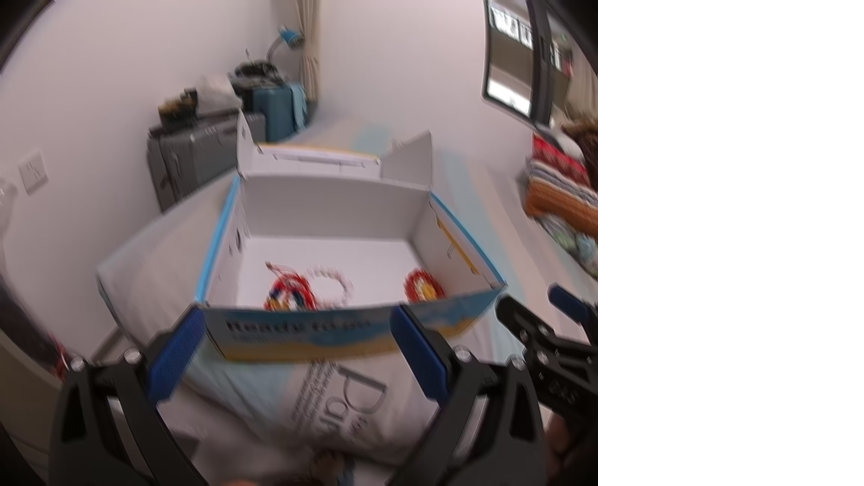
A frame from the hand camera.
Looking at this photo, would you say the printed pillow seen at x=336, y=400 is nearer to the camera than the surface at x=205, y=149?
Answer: Yes.
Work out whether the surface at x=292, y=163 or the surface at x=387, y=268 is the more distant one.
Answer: The surface at x=292, y=163.
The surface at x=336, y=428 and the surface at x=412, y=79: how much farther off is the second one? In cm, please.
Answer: 69.1 cm.
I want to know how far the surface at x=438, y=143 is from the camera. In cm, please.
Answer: 104.5 cm.
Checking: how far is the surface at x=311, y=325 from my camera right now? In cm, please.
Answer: 18.5 cm.
